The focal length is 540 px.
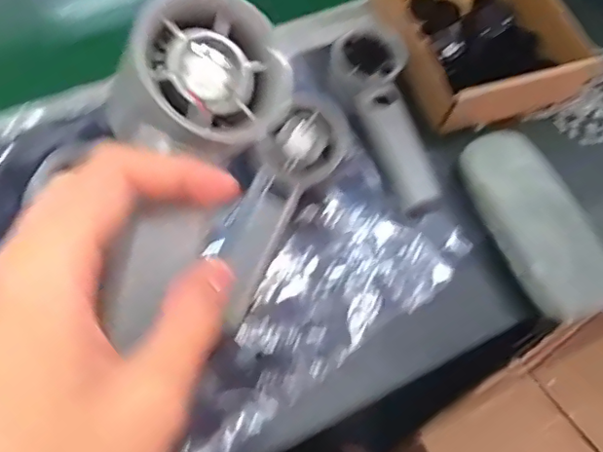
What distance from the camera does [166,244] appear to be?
18.6 centimetres

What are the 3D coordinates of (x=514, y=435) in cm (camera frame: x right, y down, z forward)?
(30.0, 29.6, 77.7)

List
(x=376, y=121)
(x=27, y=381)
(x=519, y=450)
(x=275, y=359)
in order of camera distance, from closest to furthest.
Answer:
(x=27, y=381) → (x=275, y=359) → (x=376, y=121) → (x=519, y=450)

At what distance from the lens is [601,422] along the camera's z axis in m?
0.768

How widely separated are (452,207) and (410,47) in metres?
0.140

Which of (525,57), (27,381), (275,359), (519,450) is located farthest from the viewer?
(519,450)

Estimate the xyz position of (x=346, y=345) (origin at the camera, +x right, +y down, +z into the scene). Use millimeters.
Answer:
(31, 83, 378)

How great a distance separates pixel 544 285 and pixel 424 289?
0.087 metres

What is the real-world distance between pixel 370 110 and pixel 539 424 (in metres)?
0.580

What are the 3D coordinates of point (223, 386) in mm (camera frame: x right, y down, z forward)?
(-52, 107, 360)

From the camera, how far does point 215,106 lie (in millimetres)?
201

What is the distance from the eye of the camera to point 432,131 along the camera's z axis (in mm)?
462

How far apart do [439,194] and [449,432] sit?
0.470 meters

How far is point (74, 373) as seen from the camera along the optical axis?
0.134 metres

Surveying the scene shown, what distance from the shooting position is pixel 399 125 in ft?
1.454

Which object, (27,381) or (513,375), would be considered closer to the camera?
(27,381)

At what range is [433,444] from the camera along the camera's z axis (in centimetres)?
75.7

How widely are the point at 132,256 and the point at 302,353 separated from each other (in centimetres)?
21.3

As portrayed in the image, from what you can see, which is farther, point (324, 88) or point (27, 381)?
point (324, 88)

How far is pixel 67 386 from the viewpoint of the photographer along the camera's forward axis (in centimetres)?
13.1

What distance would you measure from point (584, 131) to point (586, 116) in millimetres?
13

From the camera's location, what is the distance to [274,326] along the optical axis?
373 mm

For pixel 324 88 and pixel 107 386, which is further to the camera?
pixel 324 88
